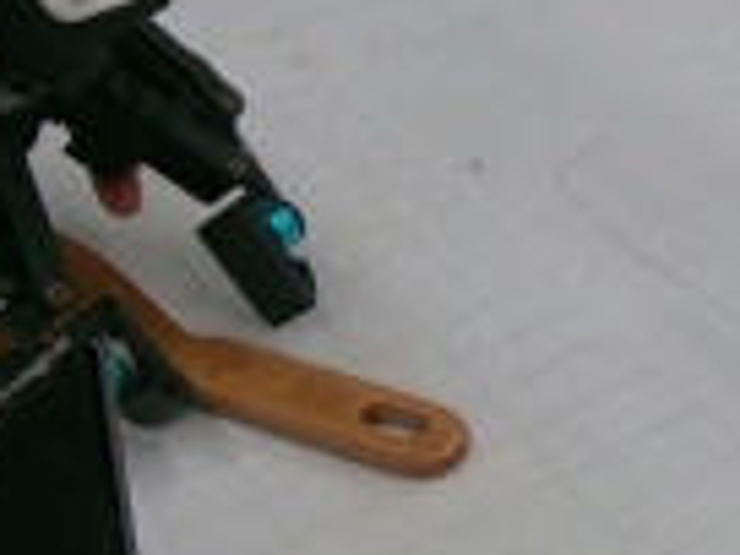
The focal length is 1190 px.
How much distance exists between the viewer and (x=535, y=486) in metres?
0.309

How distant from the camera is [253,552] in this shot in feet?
1.001

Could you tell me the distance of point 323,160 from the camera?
47.1 cm

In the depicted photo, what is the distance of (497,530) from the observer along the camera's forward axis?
0.977 ft

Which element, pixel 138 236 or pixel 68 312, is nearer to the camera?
pixel 68 312

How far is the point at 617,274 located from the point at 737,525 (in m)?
0.115

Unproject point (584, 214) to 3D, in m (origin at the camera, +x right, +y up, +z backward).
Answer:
(0.077, 0.022, -0.414)

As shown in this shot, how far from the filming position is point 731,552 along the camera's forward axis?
0.280 m

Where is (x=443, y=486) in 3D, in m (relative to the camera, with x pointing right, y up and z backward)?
(0.020, -0.056, -0.314)

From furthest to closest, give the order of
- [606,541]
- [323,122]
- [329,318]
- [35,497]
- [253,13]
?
[253,13], [323,122], [329,318], [606,541], [35,497]

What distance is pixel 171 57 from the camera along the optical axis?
1.175 feet

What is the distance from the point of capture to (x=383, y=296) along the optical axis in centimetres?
39.0

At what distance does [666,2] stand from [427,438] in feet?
1.069

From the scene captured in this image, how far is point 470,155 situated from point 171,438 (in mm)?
175

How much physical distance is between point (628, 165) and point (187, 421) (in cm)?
19.2

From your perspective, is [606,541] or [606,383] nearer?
[606,541]

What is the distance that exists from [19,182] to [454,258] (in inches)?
5.68

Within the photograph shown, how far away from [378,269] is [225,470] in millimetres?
99

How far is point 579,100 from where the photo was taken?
487mm

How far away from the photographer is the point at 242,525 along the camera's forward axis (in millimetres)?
313

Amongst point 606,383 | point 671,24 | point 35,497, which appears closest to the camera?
point 35,497

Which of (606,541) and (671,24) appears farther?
(671,24)

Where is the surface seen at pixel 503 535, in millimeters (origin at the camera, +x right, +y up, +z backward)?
(34, -66, -296)
